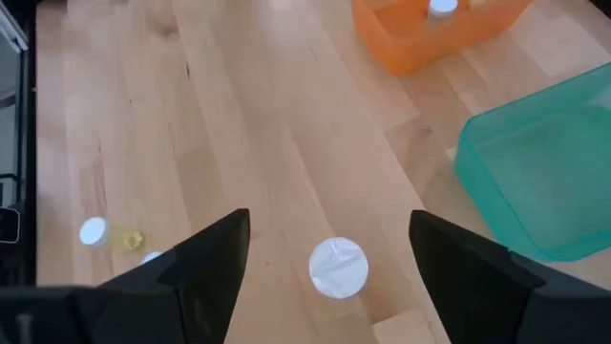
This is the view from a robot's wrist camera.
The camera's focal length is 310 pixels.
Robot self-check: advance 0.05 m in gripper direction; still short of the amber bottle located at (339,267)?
Yes
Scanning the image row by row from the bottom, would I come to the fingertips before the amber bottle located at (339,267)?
No
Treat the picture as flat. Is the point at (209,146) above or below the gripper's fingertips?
Above
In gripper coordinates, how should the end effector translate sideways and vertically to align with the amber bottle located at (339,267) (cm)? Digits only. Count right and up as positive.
1.6, -9.6
